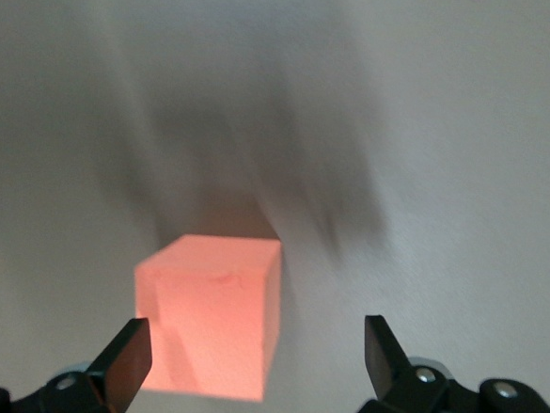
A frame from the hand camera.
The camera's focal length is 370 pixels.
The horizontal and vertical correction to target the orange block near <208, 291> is 0.9 inches left and 0.6 inches up.
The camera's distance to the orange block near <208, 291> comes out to 6.3 inches.
